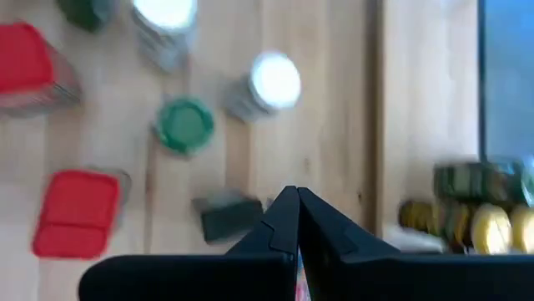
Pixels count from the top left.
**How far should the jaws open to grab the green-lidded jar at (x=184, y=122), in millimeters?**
42 millimeters.

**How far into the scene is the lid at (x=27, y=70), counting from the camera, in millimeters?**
193 millimeters.

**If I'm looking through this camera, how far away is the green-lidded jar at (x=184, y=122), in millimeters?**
206 millimeters.

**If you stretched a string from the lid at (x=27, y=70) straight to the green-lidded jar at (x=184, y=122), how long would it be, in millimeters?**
117 millimeters.

